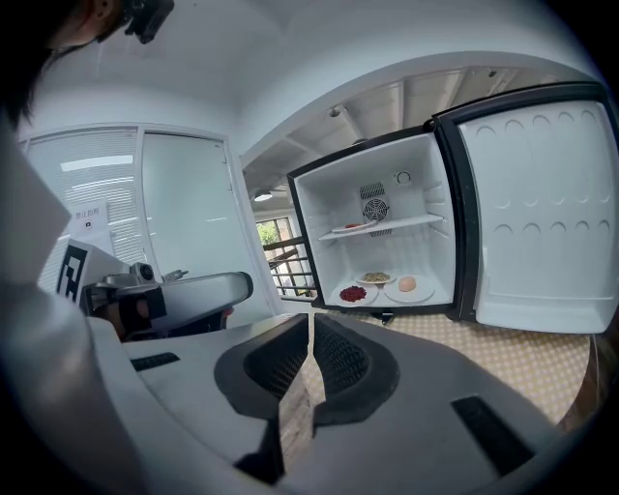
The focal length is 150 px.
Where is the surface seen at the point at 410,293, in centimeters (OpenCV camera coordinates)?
(29.2, 14.3, 37.2)

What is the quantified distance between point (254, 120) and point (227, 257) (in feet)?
5.286

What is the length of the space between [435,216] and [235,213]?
1.675m

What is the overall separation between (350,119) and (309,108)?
262.5 cm

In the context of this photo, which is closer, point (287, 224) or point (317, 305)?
point (317, 305)

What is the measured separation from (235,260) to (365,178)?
4.648 feet

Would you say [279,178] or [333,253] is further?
[279,178]

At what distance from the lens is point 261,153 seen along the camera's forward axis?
1.630 metres

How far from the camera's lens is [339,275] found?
56.7 cm

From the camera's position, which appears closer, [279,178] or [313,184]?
[313,184]

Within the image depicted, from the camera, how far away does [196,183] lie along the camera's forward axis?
1159mm

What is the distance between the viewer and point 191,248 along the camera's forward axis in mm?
1074

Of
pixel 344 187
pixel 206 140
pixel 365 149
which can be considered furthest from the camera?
pixel 206 140

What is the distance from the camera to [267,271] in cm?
165.8

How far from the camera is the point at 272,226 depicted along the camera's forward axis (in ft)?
14.630

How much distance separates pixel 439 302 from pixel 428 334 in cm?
9.0

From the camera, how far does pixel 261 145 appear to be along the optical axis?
1478mm

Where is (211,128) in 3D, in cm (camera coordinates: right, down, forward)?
(-115.7, -135.6, 123.8)

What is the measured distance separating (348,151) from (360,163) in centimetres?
6.0

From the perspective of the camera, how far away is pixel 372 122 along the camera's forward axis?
300.6cm

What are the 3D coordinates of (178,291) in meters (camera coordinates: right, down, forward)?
(-0.088, 0.031, 0.076)

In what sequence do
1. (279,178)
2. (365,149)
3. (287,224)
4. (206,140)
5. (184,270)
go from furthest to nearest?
(287,224), (279,178), (206,140), (184,270), (365,149)

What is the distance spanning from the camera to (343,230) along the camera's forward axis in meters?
0.425
